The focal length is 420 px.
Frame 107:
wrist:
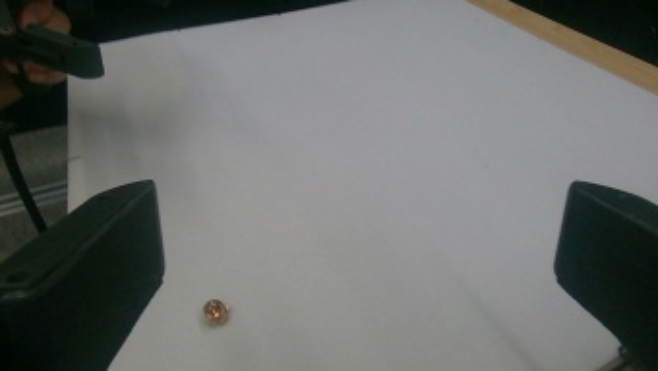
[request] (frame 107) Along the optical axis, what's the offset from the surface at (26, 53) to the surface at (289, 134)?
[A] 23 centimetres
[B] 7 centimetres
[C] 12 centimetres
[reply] C
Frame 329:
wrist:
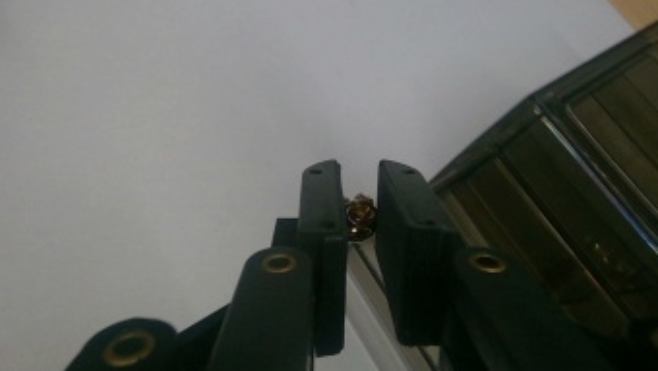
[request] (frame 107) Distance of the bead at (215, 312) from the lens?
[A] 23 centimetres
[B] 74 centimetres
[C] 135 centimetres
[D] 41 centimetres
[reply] A
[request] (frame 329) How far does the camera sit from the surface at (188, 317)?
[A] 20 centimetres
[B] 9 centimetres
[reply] A
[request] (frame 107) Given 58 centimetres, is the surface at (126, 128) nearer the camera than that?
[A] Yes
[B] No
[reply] A
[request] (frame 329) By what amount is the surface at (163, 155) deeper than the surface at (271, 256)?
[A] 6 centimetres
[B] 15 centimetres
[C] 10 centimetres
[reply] B
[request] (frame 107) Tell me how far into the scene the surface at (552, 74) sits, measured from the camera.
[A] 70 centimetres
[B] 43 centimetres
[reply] B
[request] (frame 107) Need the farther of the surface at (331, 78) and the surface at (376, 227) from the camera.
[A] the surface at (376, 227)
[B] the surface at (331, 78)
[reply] B
